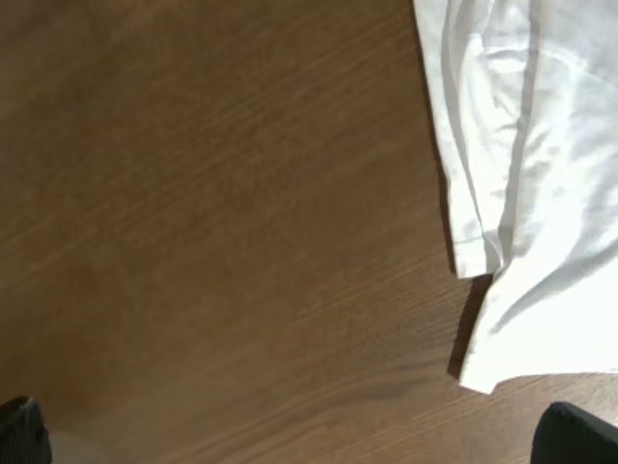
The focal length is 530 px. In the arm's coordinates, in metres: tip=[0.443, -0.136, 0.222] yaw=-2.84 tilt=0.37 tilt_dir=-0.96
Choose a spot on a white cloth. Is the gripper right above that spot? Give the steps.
White cloth: pixel (617, 54)
Spot straight below the gripper: (336, 260)
Gap right in the image ~ 0.152 m
Gap up in the image ~ 0.117 m
Image right, in the arm's axes = (cos(yaw), sin(yaw)) = (cos(-2.84), sin(-2.84)) = (-0.955, -0.297)
Image up, in the arm's axes = (-sin(yaw), cos(yaw)) = (0.297, -0.955)
Move = gap right * image right + gap up * image up = 0.152 * (-0.955, -0.297) + 0.117 * (0.297, -0.955) = (-0.110, -0.157) m
Target = tip + move = (0.443, -0.136) + (-0.110, -0.157) = (0.333, -0.293) m
Distance to move = sqrt((-0.110)**2 + (-0.157)**2) = 0.192 m
Lined up (within 0.02 m)? 0.192 >= 0.02, so no
